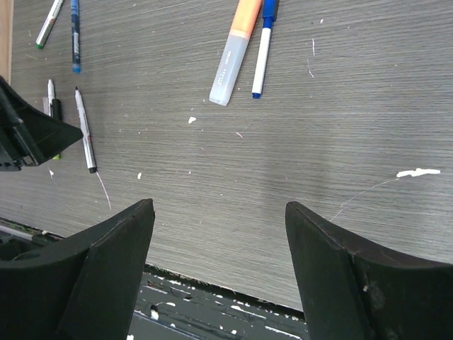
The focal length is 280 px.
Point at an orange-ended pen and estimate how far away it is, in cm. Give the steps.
Location: (245, 15)
Opposite edges: (225, 47), (244, 53)
Apparent size = √((244 − 225)² + (53 − 47)²) = 20 px
Actual size ≈ 2.1 cm
Distance = focal length × actual size ÷ apparent size = 280 × 2.1 ÷ 20 = 29.4 cm
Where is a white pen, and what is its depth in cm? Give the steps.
Location: (82, 116)
Opposite edges: (76, 87), (93, 172)
Apparent size = √((93 − 76)² + (172 − 87)²) = 87 px
Actual size ≈ 13.4 cm
Distance = focal length × actual size ÷ apparent size = 280 × 13.4 ÷ 87 = 43.1 cm
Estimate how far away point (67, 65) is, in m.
0.430
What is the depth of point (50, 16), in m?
0.434
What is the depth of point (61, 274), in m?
0.065
